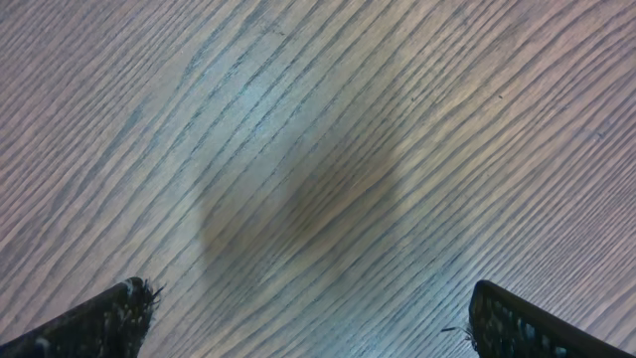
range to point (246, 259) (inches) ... 7.4
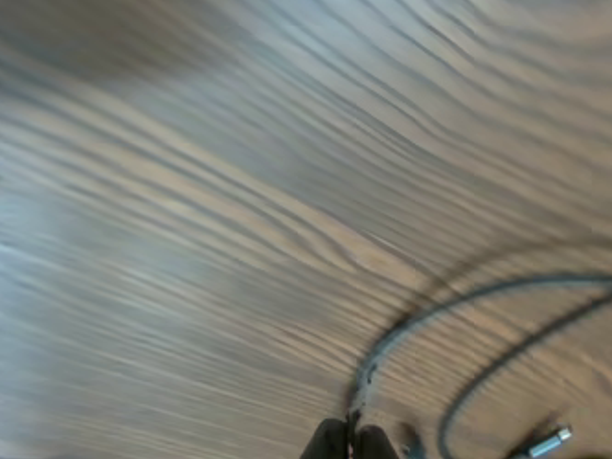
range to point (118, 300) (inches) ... 9.0
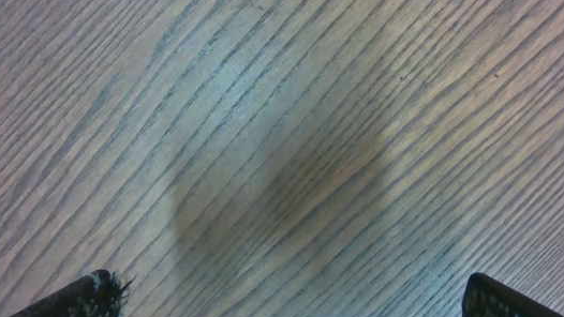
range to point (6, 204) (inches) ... 7.4
